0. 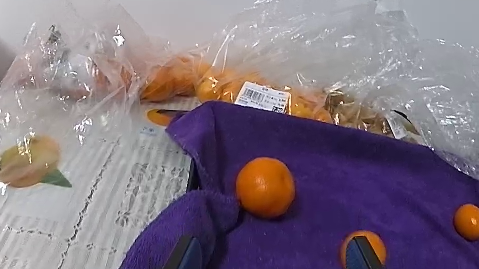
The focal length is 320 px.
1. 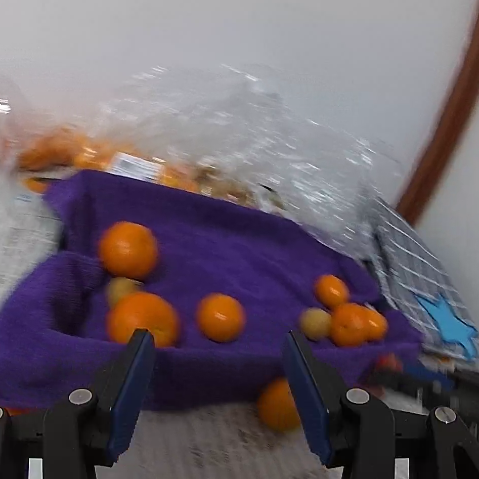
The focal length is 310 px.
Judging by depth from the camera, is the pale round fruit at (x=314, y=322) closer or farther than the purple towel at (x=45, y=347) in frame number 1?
farther
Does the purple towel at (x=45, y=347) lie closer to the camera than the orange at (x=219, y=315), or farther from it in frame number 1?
closer
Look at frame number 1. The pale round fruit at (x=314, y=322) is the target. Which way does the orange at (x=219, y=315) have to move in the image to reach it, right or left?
right
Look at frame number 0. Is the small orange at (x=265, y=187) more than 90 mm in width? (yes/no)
no
